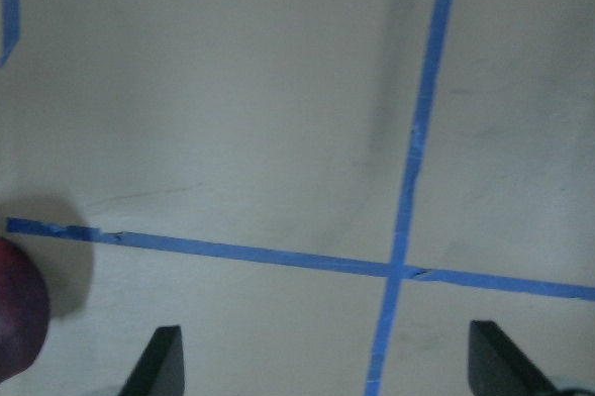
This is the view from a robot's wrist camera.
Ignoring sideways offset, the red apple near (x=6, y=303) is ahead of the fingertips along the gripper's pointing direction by 97 mm.
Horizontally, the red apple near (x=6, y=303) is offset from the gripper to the left.
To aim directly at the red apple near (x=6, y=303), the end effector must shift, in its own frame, down.
